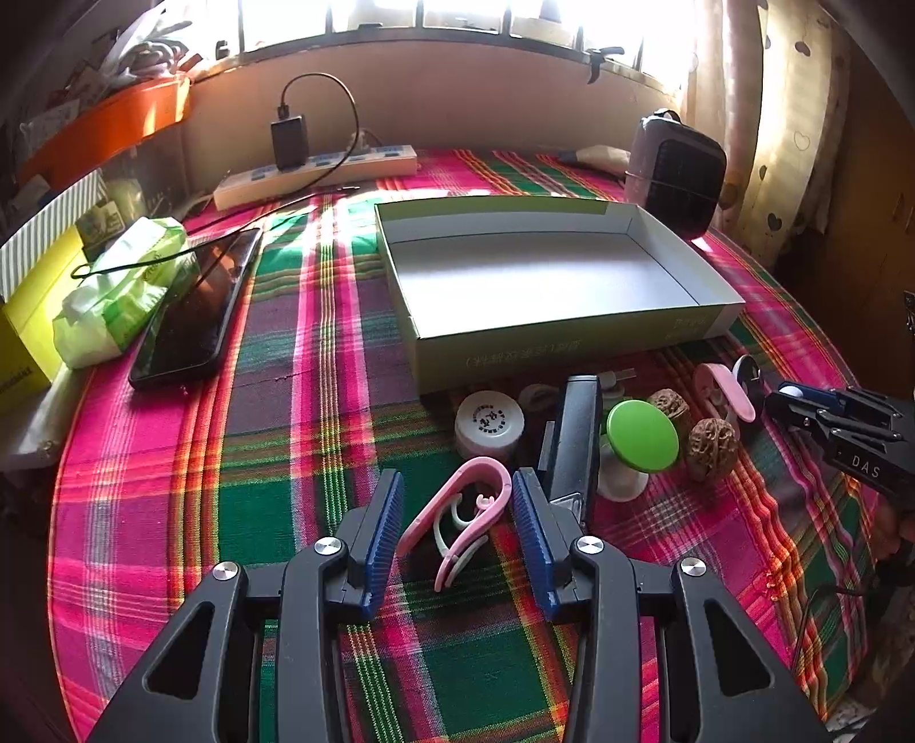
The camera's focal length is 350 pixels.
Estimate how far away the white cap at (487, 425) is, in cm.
13.7
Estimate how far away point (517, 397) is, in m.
0.167
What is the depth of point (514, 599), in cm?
11.2
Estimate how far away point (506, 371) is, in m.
0.168
